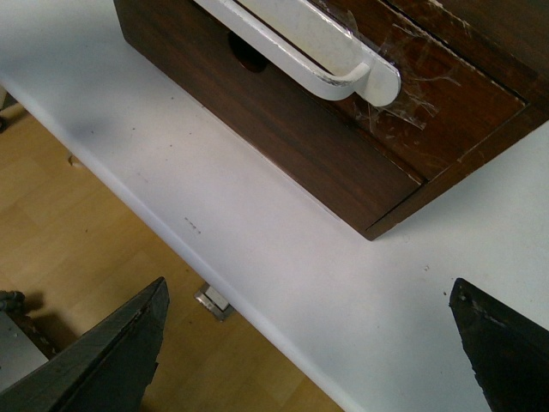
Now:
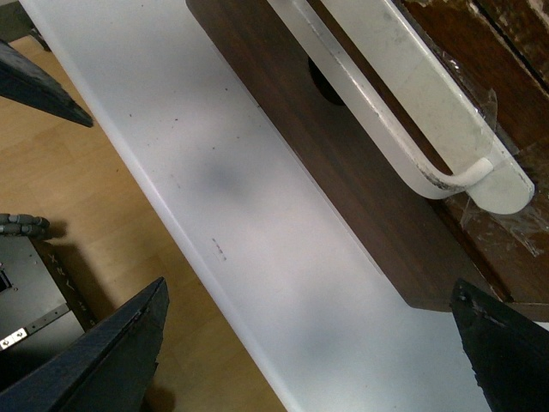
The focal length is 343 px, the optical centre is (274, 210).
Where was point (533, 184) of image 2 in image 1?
[396, 69]
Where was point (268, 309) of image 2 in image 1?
[247, 267]
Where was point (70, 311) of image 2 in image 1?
hidden
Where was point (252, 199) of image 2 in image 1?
[213, 180]
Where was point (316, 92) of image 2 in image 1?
[242, 68]
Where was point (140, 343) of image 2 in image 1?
on the gripper
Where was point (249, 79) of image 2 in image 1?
[189, 84]
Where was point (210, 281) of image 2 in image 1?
[190, 254]
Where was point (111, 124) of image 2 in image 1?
[77, 143]
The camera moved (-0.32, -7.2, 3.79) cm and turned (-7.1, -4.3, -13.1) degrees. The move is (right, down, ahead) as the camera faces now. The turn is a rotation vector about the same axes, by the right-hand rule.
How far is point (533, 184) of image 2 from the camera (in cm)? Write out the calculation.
Same point in image 1: (396, 69)
Lens distortion: small
Corrected for the turn = (396, 69) rotated by (7.1, 4.3, 13.1) degrees = (471, 49)
Disparity in y = 49 - 184 = -135 px
Pixels from centre = 49 - 210 = -161 px
Depth = (focal length * move down - pixels from centre * move ahead) / disparity = (343 * (-7.2) - (-161) * 3.79) / (-135) = (-2469.6 - (-610.19)) / (-135) = -1859.41 / (-135) = 13.8 cm
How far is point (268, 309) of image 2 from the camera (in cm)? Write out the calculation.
Same point in image 1: (247, 267)
Lens distortion: small
Corrected for the turn = (247, 267) rotated by (7.1, 4.3, 13.1) degrees = (266, 220)
Disparity in y = 220 - 309 = -89 px
Pixels from centre = 220 - 210 = 10 px
Depth = (focal length * move down - pixels from centre * move ahead) / disparity = (343 * (-7.2) - 10 * 3.79) / (-89) = (-2469.6 - 37.9) / (-89) = -2507.5 / (-89) = 28.2 cm
